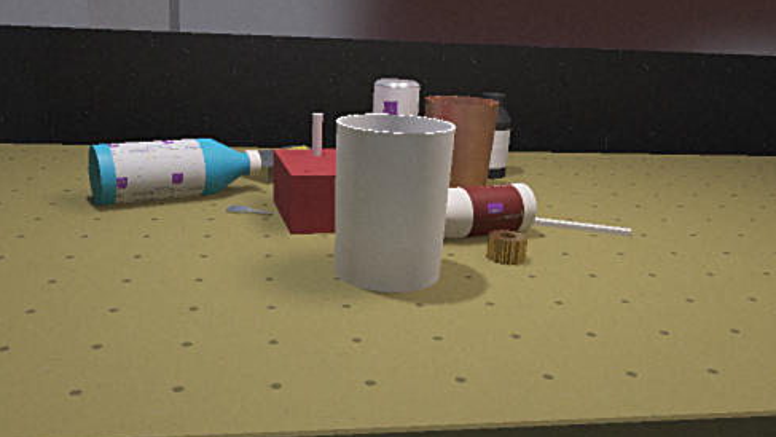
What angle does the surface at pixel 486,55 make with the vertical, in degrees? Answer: About 0°
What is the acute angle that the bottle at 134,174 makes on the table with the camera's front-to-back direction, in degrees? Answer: About 55°
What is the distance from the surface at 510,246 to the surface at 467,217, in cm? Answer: About 6 centimetres
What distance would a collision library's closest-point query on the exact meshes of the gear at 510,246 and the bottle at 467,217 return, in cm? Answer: About 3 centimetres
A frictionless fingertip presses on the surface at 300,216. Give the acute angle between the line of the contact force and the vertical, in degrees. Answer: About 90°
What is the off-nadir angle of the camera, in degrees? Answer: About 74°
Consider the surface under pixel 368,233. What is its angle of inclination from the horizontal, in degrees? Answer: About 89°
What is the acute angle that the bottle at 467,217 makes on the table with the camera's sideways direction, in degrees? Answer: About 26°
